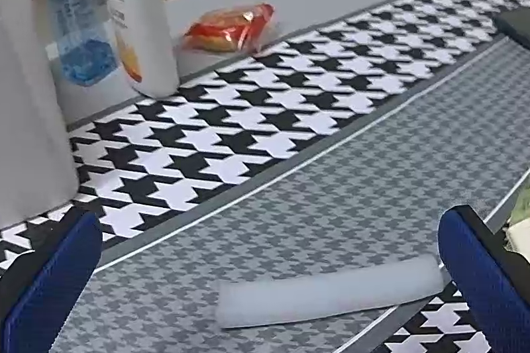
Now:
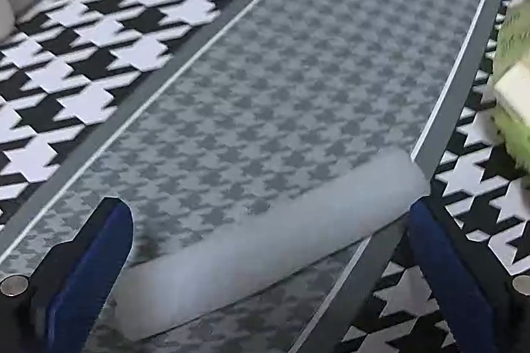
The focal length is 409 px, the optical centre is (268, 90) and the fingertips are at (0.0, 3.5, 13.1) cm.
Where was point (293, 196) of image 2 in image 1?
[353, 269]
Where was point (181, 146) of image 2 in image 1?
[289, 217]
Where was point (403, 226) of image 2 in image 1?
[419, 307]
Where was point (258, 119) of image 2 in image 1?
[346, 214]
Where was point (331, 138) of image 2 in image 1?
[390, 239]
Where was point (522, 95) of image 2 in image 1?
[525, 239]
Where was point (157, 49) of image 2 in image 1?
[287, 144]
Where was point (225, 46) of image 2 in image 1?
[337, 156]
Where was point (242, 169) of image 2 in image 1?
[325, 243]
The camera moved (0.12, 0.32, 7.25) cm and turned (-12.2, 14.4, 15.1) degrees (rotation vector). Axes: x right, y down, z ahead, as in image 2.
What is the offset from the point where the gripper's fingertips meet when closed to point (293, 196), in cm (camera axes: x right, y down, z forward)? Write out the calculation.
Same point in image 1: (353, 269)
Lens distortion: too large to triangulate
Depth by eye: about 13.8 cm
Right of the camera = (x - centre x) * depth / focal length = (293 - 268) * 13.8 / 409 = 0.8 cm
Down from the camera = (y - centre y) * depth / focal length = (196 - 90) * 13.8 / 409 = 3.6 cm
From the fingertips = (right, down, depth) - fingertips = (0.8, 3.6, 13.8) - (0.0, 3.5, 13.1) = (0.8, 0.1, 0.7) cm
Would closing now pinch that exact spot? maybe
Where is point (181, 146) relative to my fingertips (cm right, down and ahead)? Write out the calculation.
Same point in image 1: (289, 217)
Lens distortion: too large to triangulate
Depth by eye: about 15.5 cm
Right of the camera = (x - centre x) * depth / focal length = (181 - 268) * 15.5 / 409 = -3.3 cm
Down from the camera = (y - centre y) * depth / focal length = (146 - 90) * 15.5 / 409 = 2.1 cm
From the fingertips = (right, down, depth) - fingertips = (-3.3, 2.1, 15.5) - (0.0, 3.5, 13.1) = (-3.3, -1.4, 2.4) cm
Would closing now pinch that exact spot? no
